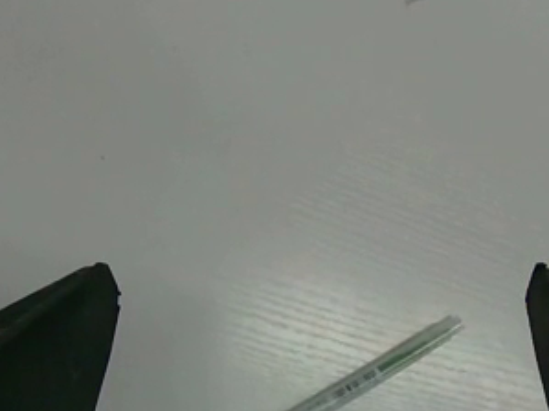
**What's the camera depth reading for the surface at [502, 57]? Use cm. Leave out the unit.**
40.4

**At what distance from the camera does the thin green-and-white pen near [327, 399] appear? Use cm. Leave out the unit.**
35.3

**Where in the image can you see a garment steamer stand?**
Garment steamer stand not found.

